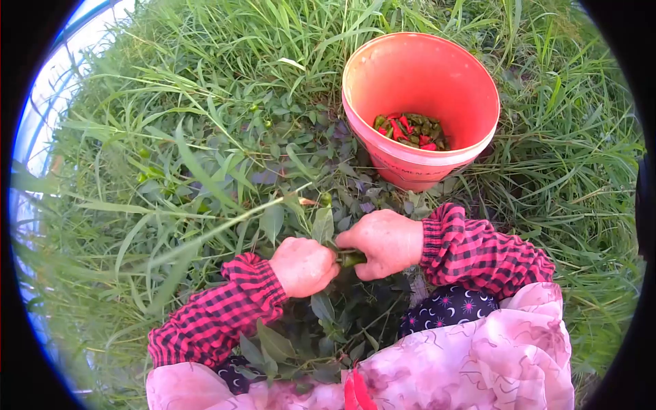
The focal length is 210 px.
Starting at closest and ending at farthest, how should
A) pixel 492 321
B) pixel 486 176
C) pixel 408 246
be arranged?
pixel 492 321, pixel 408 246, pixel 486 176

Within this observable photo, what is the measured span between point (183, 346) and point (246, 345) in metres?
0.085

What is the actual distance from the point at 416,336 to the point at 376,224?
15.4 centimetres

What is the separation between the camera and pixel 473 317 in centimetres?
17.8

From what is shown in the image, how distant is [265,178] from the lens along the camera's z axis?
60.1cm

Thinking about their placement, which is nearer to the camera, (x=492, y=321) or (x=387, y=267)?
(x=492, y=321)

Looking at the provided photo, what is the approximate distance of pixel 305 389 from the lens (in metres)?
0.174

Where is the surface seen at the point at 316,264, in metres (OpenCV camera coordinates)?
(-0.018, 0.072, 0.256)

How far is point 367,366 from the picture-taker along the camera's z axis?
0.652ft

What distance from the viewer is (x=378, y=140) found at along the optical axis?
318mm

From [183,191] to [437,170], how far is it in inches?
22.08

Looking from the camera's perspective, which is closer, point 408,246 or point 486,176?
point 408,246

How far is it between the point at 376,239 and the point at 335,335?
144 mm

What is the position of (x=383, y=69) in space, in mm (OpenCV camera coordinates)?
(130, -342, 432)

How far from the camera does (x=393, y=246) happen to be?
0.742ft

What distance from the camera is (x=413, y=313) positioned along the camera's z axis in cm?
25.2

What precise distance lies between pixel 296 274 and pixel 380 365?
15.4cm

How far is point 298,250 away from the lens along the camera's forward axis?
0.891 ft

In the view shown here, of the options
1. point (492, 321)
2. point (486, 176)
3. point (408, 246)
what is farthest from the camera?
point (486, 176)

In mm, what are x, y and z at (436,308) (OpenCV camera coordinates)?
(133, 128, 220)

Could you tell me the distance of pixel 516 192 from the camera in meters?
0.498

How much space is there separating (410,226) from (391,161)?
0.716 feet
